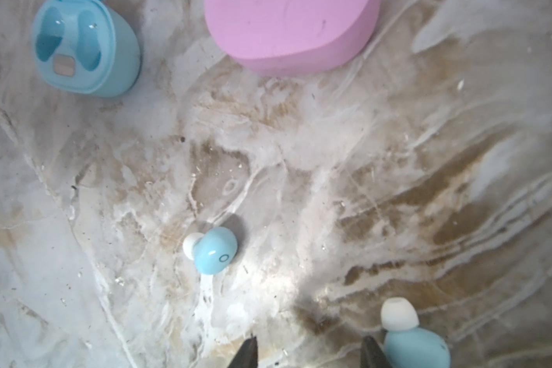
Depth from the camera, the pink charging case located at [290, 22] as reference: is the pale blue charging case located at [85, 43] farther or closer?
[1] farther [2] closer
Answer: [1]
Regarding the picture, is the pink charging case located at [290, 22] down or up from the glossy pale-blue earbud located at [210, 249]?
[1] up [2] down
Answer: [1]
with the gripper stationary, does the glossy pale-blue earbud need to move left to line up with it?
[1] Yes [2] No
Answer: [2]
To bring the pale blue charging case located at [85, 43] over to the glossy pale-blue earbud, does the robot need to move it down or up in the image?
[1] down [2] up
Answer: [1]
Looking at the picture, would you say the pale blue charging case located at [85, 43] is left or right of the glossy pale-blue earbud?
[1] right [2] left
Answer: [2]
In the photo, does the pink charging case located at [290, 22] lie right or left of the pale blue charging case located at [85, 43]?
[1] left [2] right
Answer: [2]
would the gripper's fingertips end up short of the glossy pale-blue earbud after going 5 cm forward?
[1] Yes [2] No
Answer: [2]
